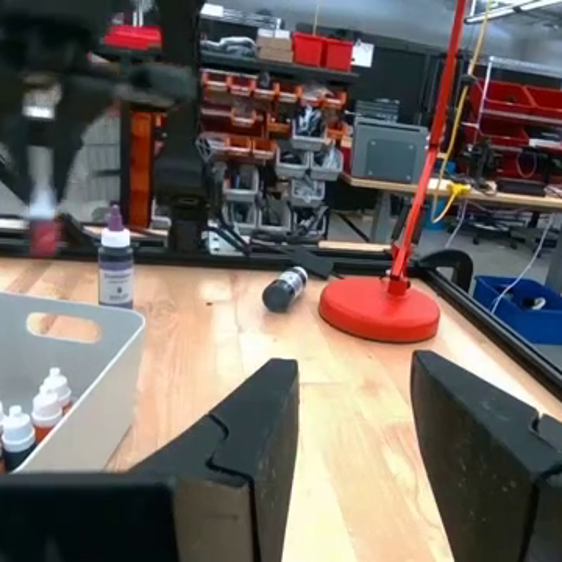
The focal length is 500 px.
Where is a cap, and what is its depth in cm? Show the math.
Location: (17, 428)
Opposite edges: (17, 406), (17, 451)
Size in the image = 451 - 406 = 45 px
True size: about 2.6 cm
Distance from the camera = focal length * true size / size in the image = 500 * 2.6 / 45 = 28.9 cm
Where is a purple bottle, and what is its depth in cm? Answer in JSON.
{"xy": [114, 239], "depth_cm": 49.8}
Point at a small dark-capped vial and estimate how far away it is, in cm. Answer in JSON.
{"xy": [284, 289], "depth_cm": 59.3}
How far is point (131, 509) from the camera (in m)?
0.035
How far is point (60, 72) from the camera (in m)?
0.296
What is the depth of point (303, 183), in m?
2.360
